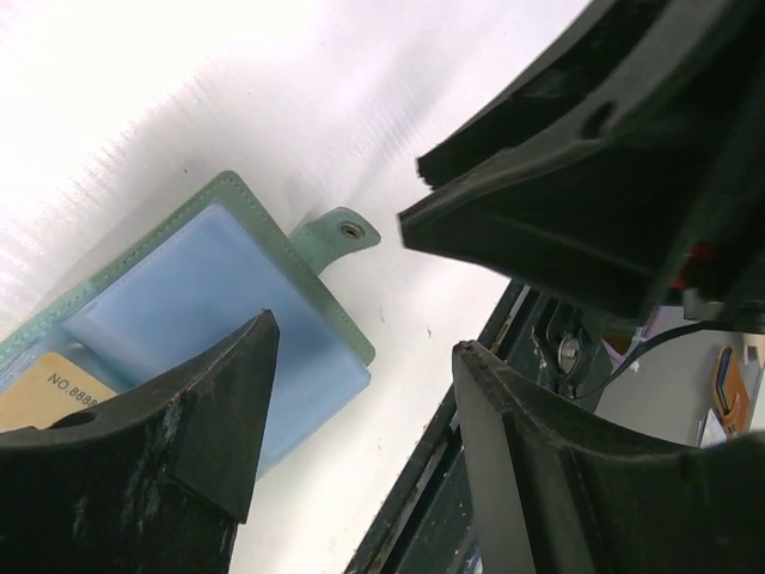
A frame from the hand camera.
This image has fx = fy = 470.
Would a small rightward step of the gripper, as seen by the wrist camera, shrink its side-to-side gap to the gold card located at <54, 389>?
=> No.
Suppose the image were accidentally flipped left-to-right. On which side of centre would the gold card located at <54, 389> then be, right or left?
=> Right.
